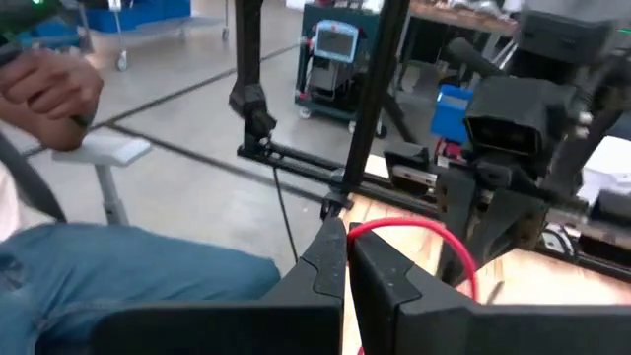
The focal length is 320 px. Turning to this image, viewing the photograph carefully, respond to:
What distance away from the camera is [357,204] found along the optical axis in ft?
2.210

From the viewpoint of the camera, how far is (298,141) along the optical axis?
2361 millimetres

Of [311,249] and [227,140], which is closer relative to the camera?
[311,249]

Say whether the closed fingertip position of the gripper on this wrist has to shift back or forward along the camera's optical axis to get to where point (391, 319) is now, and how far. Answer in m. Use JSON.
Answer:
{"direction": "back", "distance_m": 0.047}

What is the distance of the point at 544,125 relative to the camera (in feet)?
0.619

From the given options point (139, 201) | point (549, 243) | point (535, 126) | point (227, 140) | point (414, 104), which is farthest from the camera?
point (414, 104)

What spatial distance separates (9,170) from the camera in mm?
763

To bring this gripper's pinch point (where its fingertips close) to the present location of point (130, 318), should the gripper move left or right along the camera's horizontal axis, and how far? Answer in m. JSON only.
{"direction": "left", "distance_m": 0.031}

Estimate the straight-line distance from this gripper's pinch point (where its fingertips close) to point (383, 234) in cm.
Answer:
52.3

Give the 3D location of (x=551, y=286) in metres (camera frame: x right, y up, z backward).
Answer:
(0.414, -0.190, -0.558)

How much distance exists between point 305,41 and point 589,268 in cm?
223.8

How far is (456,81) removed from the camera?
2.935m

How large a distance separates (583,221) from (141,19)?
4.023 metres

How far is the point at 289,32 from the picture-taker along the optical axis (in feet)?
15.909

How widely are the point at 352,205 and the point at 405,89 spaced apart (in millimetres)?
2700

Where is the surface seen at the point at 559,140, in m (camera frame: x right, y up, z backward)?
(0.151, 0.024, -0.197)

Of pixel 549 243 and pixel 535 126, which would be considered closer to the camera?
pixel 535 126

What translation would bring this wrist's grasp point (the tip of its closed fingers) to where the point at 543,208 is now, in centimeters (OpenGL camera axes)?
(13.0, 0.0, -8.8)

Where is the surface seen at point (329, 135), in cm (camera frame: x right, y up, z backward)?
(10.0, 34.0, -251.2)

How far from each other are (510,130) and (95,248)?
71.3 centimetres

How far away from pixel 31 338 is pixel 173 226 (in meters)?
1.059

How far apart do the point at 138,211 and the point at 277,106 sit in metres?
1.585

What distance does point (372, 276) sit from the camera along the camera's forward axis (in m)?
0.074

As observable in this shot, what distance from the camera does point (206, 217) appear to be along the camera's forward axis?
162.9 cm

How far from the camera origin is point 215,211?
5.484ft

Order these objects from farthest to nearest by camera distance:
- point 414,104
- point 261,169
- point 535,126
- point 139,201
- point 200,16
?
1. point 200,16
2. point 414,104
3. point 261,169
4. point 139,201
5. point 535,126

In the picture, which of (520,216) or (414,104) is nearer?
(520,216)
